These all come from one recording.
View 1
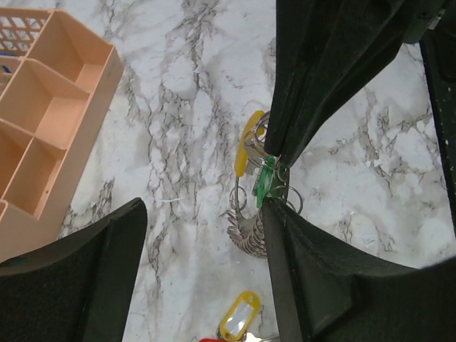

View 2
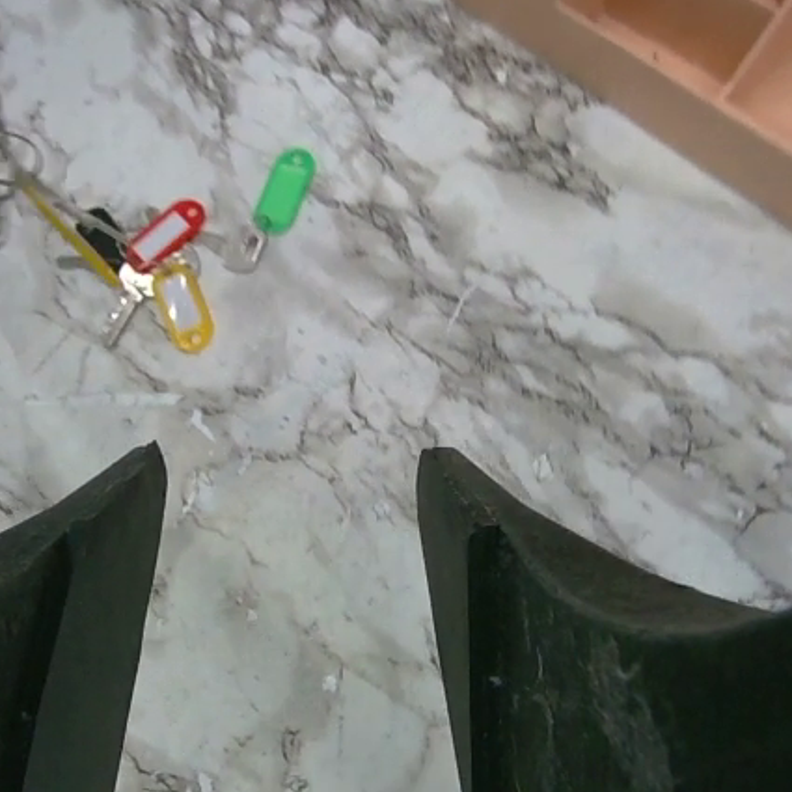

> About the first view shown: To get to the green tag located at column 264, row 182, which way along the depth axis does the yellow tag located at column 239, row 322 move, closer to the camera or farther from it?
Closer.
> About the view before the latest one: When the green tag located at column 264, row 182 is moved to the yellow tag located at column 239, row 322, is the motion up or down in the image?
Down.
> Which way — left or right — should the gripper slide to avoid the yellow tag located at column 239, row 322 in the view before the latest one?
Left.
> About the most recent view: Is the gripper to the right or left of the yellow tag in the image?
Right.
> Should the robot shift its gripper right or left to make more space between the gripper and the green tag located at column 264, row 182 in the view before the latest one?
Left.
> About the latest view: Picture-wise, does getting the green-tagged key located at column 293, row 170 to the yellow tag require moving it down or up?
Down.
